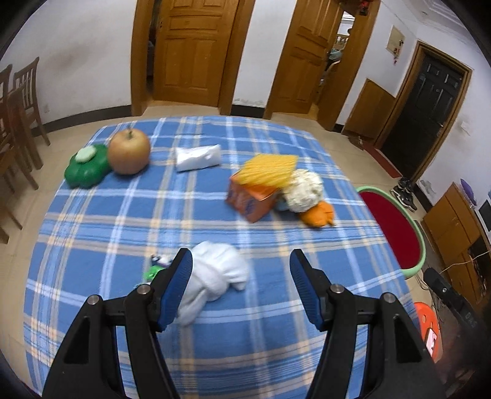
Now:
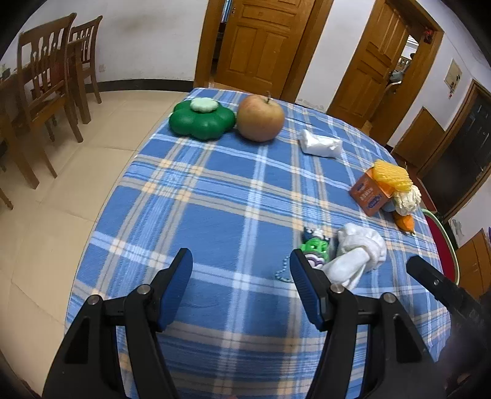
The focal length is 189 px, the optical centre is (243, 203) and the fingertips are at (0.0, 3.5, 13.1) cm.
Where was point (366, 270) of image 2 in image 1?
[217, 293]
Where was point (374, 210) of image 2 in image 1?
[257, 214]
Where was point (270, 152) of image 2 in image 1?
[140, 182]
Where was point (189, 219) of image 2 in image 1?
[71, 261]
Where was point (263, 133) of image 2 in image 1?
[128, 167]
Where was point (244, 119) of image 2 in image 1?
[110, 160]
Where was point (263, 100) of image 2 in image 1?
[125, 136]
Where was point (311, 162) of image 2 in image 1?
[184, 180]
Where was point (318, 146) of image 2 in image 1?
[190, 161]
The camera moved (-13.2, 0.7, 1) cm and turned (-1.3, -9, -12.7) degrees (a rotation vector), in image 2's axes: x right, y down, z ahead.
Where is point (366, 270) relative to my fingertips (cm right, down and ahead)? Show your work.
In image 1: (217, 293)
Lens distortion: too large to triangulate
Estimated depth ~ 14.1 cm
Right of the camera ~ 11.6 cm
Down from the camera ~ 6.3 cm
From the fingertips = (right, down, depth) - fingertips = (11.6, 6.3, 14.1) - (0.0, 3.5, 13.1) = (11.6, 2.8, 1.0) cm
Between the fingers? no
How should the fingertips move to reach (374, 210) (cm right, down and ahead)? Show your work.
In image 1: (257, 214)
Lens distortion: too large to triangulate
Estimated depth ~ 21.1 cm
Right of the camera ~ 17.8 cm
Down from the camera ~ 0.9 cm
From the fingertips = (right, down, depth) - fingertips = (17.8, 0.9, 21.1) - (0.0, 3.5, 13.1) = (17.8, -2.6, 8.0) cm
Between the fingers? no
